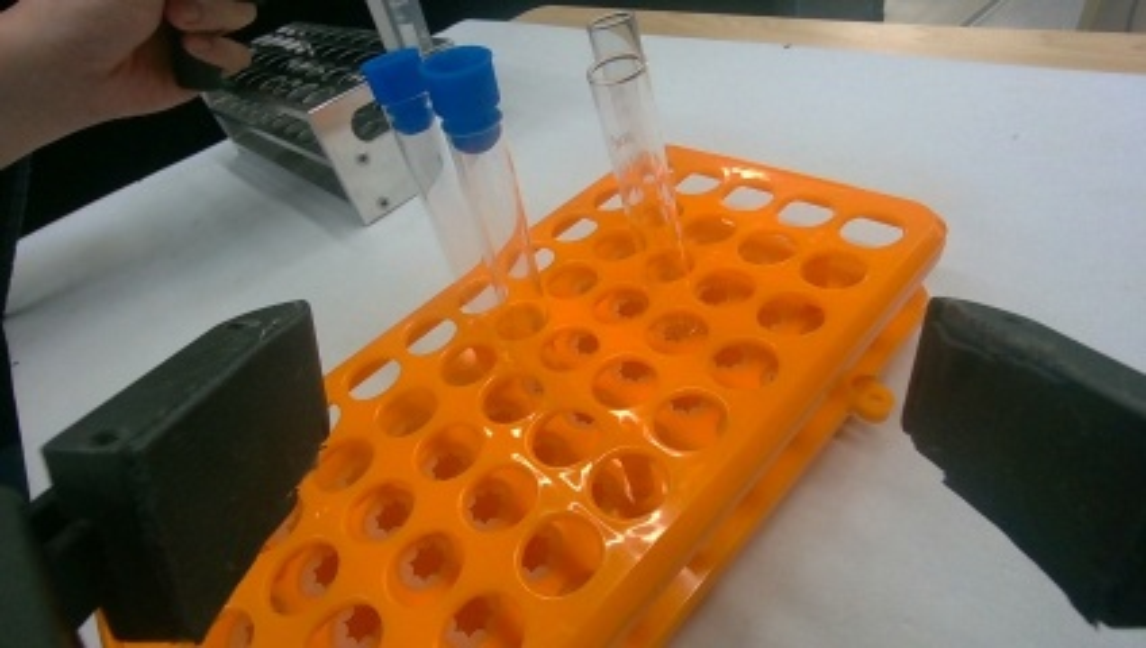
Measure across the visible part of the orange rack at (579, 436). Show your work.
Real size ~ 12.4 cm
Opposite edges: (436, 298), (715, 573)
Size in pixels = sqrt((715 - 436)**2 + (573 - 298)**2) = 392 px
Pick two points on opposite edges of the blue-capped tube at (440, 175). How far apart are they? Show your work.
Real size ~ 8.1 cm
Opposite edges: (388, 55), (496, 303)
Size in pixels = sqrt((496 - 388)**2 + (303 - 55)**2) = 270 px
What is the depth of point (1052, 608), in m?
0.144
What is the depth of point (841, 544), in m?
0.166
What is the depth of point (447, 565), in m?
0.140
